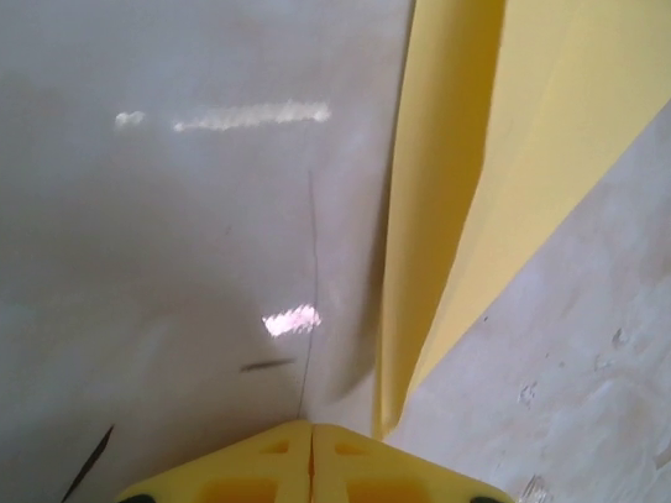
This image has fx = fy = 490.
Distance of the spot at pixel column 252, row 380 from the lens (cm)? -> 8.3
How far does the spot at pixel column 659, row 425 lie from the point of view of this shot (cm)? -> 19.8
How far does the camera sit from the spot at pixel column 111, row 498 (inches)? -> 2.9
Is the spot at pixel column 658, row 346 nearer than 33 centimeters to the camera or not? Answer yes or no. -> yes
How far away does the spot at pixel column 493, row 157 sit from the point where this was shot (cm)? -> 10.5
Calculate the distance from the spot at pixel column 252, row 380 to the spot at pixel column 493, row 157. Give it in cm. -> 6.7
